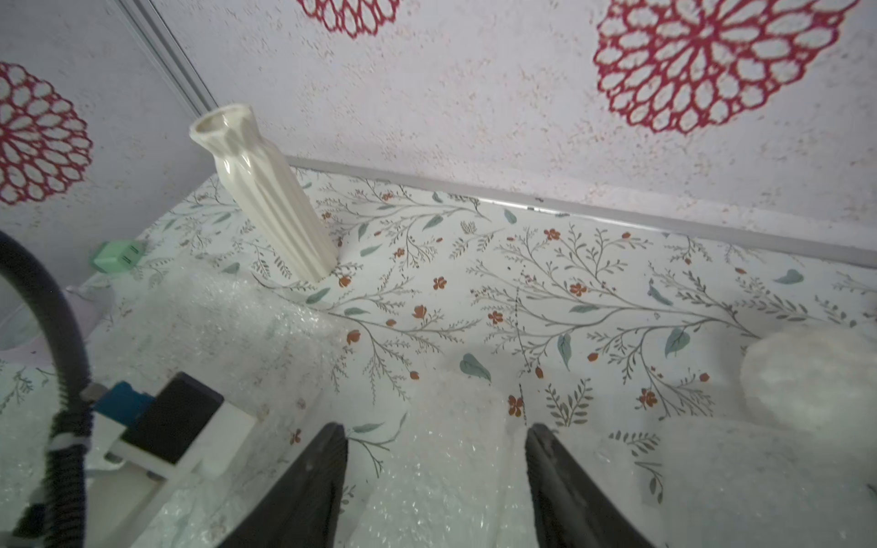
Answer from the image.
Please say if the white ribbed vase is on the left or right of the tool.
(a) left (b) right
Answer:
(a) left
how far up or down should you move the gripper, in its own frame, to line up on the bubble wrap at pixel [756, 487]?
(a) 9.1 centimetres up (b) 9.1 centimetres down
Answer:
(b) 9.1 centimetres down
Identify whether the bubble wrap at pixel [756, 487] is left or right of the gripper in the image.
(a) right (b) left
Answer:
(a) right
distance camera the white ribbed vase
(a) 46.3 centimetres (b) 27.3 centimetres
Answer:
(b) 27.3 centimetres
